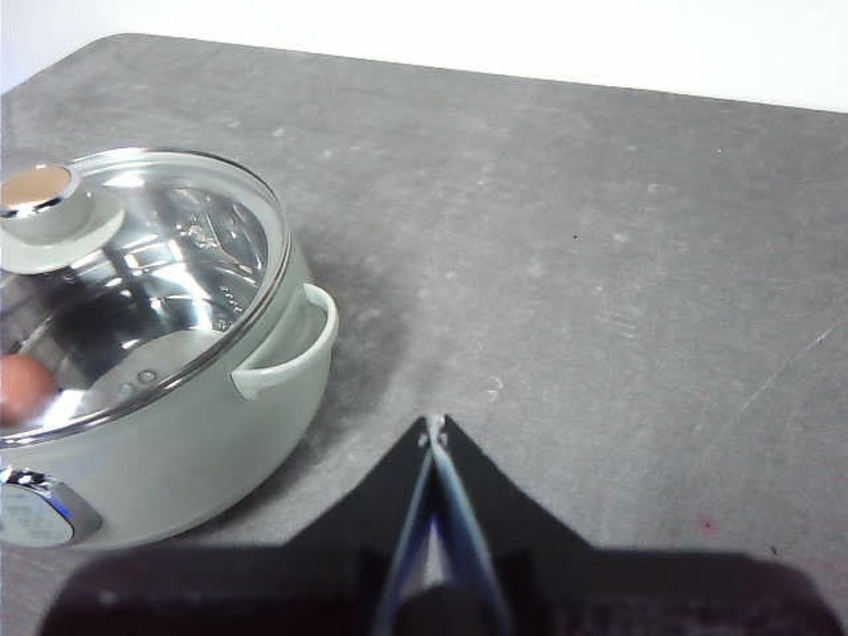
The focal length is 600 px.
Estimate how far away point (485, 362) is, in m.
0.45
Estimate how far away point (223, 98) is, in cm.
76.4
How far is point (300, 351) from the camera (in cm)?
34.5
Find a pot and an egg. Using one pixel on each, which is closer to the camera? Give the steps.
Pot: pixel (171, 398), depth ≈ 28.9 cm
Egg: pixel (20, 387), depth ≈ 36.4 cm
Comparison: 28.9 < 36.4
Closer to the camera: pot
